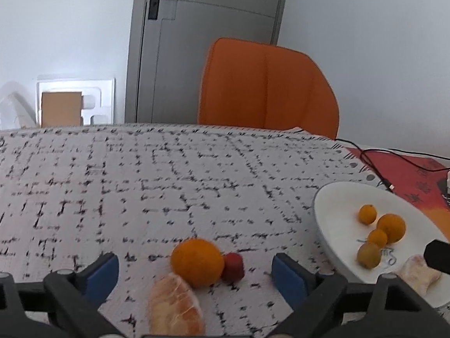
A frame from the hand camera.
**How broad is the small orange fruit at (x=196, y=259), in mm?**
41 mm

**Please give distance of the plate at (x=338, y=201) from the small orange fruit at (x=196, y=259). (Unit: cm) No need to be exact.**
21 cm

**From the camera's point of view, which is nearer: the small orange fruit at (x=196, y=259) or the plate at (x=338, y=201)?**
The small orange fruit

